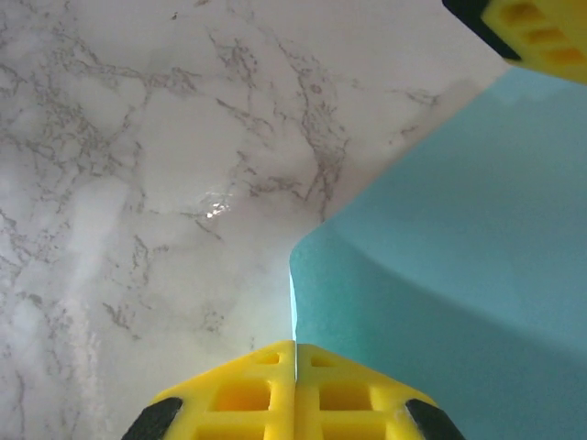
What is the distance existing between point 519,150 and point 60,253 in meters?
0.171

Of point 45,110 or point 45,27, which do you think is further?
point 45,27

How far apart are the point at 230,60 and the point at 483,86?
109 millimetres

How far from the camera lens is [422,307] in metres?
0.114

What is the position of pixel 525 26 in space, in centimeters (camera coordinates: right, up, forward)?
(5.9, 5.0, 9.1)

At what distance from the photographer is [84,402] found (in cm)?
10.3

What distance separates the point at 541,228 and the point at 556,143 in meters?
0.039

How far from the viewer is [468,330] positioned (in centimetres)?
11.1

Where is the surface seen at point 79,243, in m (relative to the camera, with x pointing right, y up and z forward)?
(-0.074, -0.007, 0.124)

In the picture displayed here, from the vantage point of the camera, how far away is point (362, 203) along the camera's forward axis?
0.129 metres

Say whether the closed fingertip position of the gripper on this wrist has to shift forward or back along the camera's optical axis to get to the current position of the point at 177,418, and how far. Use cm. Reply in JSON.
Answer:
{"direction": "back", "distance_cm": 3.5}

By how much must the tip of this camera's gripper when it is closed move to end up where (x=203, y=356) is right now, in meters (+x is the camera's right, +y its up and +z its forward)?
(-0.028, -0.004, 0.015)

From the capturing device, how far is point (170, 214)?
12.8cm

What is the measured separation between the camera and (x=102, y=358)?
10.8cm

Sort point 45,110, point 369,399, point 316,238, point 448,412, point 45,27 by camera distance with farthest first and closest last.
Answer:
point 45,27 > point 45,110 > point 316,238 > point 448,412 > point 369,399

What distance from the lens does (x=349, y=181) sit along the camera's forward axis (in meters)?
0.133

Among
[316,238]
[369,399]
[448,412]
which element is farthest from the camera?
[316,238]

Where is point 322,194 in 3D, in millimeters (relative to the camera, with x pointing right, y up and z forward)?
(10, 10, 131)

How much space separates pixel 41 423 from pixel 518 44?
6.72 inches

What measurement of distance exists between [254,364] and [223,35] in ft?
0.489

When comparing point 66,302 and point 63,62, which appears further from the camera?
point 63,62

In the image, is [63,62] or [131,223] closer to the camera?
[131,223]

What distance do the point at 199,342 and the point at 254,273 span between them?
0.088ft

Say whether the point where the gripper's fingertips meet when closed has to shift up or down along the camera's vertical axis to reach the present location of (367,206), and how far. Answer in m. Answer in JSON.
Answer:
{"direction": "up", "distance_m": 0.042}

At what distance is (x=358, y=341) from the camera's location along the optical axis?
0.110 meters

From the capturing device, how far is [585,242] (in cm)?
12.1

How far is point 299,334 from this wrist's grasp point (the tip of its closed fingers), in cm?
1.8
